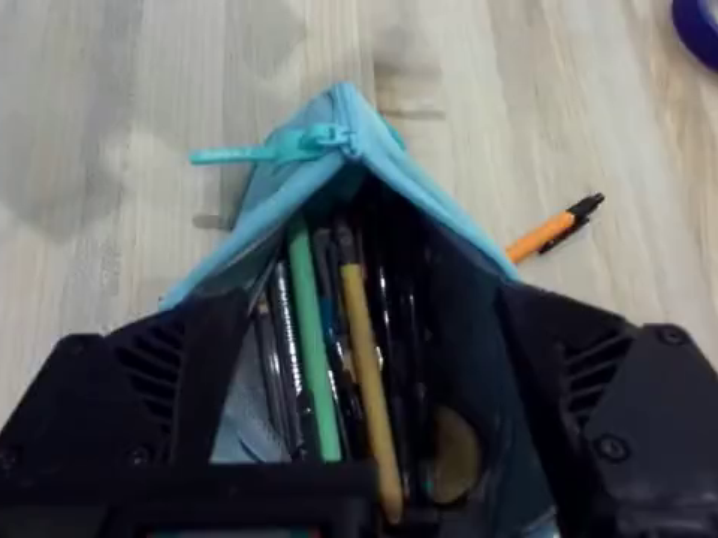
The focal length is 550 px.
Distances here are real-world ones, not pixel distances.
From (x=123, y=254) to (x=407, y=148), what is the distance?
0.171m

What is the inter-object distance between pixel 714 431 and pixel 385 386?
153mm

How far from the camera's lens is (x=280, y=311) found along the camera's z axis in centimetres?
24.6

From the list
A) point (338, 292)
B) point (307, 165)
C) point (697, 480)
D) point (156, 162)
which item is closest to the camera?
point (697, 480)

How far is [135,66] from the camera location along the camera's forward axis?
11.76 inches

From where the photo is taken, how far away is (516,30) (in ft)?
1.279

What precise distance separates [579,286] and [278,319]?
7.60 inches

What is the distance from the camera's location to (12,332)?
242mm

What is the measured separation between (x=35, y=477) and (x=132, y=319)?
0.507 feet

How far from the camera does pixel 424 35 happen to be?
0.363 meters

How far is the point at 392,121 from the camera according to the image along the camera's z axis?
0.334 m

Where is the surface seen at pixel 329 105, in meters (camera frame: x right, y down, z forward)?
(-0.013, -0.075, 0.249)

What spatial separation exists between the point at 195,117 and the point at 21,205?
9.6 cm

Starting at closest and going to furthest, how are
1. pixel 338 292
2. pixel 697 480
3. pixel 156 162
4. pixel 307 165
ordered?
1. pixel 697 480
2. pixel 307 165
3. pixel 338 292
4. pixel 156 162

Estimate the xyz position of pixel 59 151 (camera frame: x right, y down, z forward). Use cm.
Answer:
(-14.9, -5.8, 27.3)

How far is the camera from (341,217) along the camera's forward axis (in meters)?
0.266

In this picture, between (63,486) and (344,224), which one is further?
(344,224)

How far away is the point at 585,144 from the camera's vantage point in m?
0.373

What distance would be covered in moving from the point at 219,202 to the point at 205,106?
58mm

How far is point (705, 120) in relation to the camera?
1.367 feet

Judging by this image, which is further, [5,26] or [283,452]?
[5,26]

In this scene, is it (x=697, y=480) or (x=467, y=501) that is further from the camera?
(x=467, y=501)

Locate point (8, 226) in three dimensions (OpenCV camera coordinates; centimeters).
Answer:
(-16.2, -2.0, 25.6)
